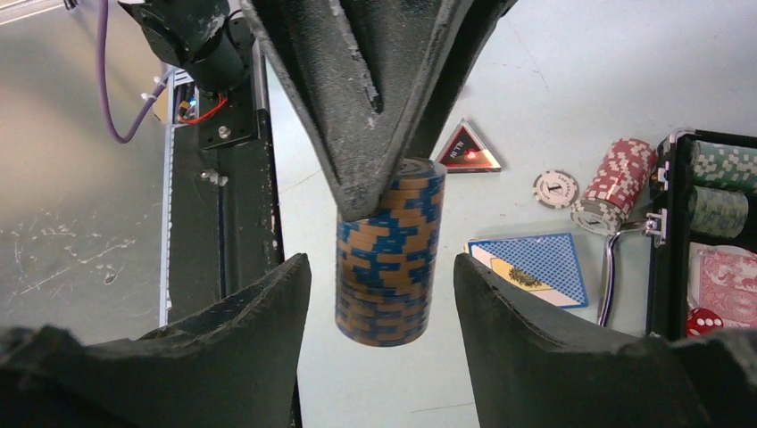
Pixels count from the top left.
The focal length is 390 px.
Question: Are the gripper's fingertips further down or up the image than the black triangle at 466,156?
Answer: down

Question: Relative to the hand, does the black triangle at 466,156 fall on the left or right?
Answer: right

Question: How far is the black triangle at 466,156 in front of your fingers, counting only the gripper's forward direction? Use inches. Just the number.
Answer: 8.4

